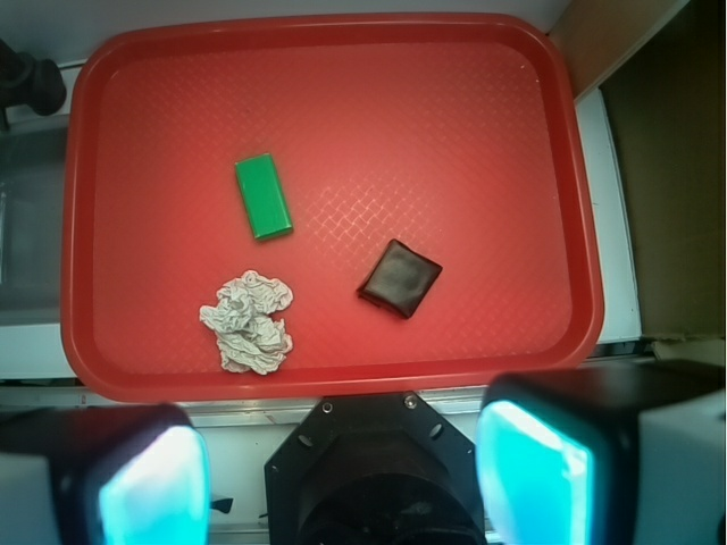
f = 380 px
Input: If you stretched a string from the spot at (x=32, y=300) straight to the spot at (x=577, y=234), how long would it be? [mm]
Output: Approximately 450mm
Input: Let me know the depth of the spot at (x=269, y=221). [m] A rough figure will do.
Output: Approximately 0.28m
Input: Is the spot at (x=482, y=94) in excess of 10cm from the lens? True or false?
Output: True
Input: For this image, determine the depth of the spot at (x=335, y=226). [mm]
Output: Approximately 295mm
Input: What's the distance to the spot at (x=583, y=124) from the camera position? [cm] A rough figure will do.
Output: Approximately 33cm
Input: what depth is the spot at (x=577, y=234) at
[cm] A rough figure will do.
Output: Approximately 30cm
